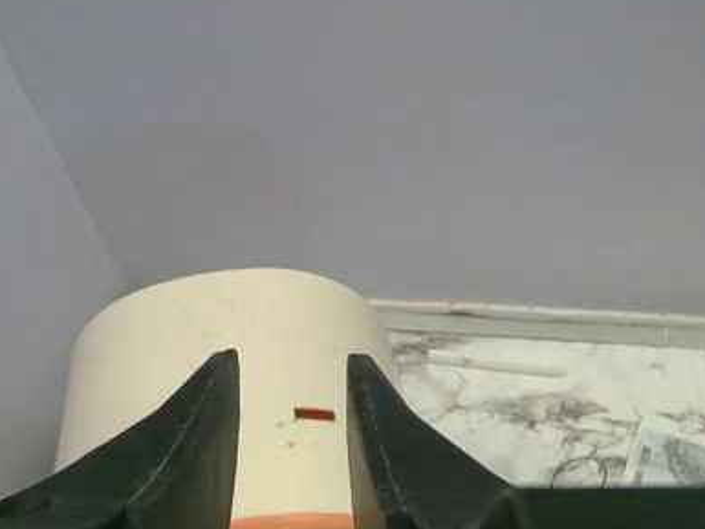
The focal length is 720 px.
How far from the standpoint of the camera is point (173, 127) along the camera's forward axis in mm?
603

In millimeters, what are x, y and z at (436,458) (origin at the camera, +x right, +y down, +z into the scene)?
(10, 24, 89)

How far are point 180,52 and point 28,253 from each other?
0.716ft

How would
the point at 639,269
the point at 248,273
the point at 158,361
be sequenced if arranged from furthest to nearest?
1. the point at 639,269
2. the point at 248,273
3. the point at 158,361

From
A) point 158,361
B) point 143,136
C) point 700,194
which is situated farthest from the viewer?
point 143,136

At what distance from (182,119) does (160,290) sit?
0.707 feet

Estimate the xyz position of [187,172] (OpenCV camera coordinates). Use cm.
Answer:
(-14.8, -8.2, 64.1)

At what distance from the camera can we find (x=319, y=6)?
19.60 inches

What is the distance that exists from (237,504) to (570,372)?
0.411 metres

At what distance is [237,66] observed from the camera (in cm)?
54.7

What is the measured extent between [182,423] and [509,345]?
0.606m

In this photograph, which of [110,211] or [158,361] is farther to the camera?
[110,211]

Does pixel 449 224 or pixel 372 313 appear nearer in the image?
pixel 372 313

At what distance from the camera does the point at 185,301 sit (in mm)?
420

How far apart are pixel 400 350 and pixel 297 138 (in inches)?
9.00

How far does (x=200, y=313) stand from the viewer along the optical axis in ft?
1.352

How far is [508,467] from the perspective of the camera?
1.960 ft

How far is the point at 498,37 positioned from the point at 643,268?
0.274 meters

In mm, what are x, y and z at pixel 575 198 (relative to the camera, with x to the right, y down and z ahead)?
(184, -54, 599)

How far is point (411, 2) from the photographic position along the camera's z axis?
48.6 cm

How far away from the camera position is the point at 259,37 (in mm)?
524

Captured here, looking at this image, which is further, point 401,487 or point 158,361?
point 158,361

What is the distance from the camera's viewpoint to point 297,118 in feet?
1.893
